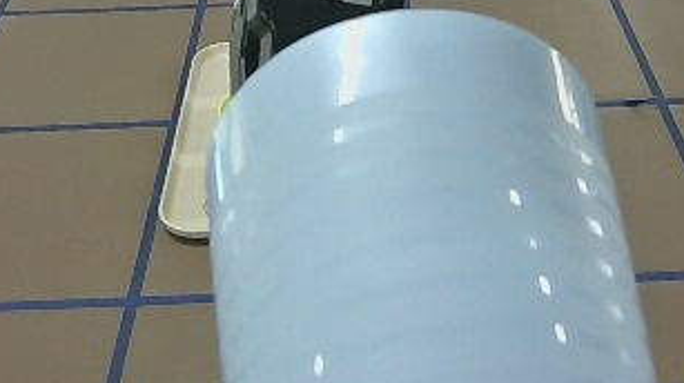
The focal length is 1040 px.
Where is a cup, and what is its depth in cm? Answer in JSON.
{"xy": [424, 297], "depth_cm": 13.3}
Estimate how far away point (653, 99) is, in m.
1.025
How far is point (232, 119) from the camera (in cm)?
18.1
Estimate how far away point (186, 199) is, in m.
0.913
